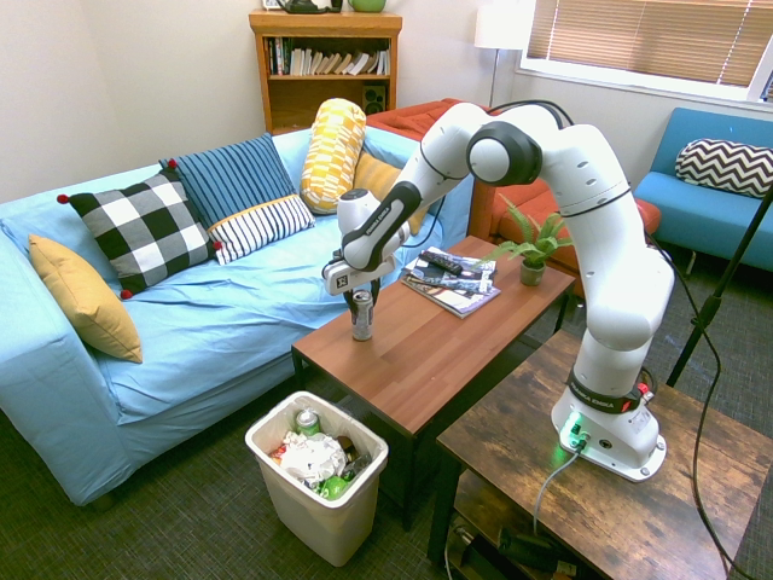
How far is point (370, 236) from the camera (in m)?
0.996
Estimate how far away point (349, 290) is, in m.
1.243
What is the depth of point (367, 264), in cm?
103.0
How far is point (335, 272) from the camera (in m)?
1.177
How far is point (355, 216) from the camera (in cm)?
110.0
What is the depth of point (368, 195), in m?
1.100
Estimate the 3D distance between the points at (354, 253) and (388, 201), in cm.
14.7
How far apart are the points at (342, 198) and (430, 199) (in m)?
0.254
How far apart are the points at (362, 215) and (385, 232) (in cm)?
14.7
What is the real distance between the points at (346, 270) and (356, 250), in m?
0.176
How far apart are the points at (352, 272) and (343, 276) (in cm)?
2.4
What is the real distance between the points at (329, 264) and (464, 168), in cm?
43.5
